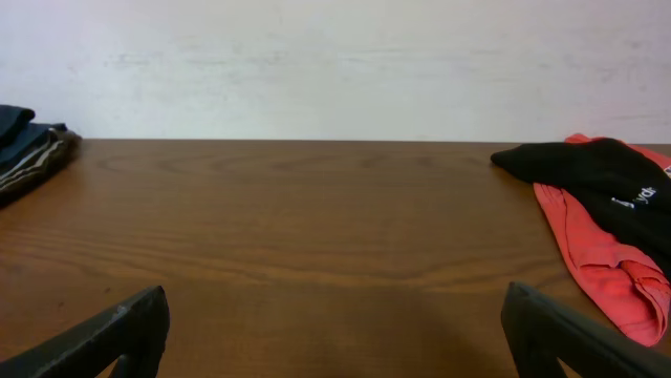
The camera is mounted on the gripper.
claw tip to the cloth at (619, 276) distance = 34 cm.
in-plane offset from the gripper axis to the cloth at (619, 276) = Right 26 cm, down 13 cm.
